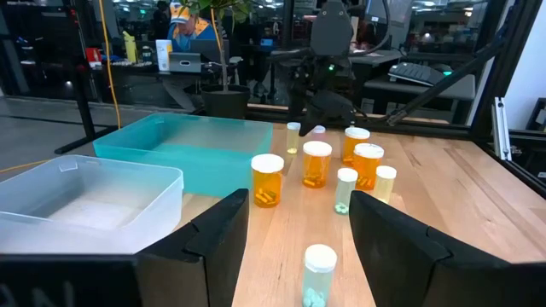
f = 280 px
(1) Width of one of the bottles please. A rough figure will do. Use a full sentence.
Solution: The breadth of the bottles is about 39 mm.
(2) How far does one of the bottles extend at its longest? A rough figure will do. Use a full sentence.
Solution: At full length, the bottles measure close to 74 mm.
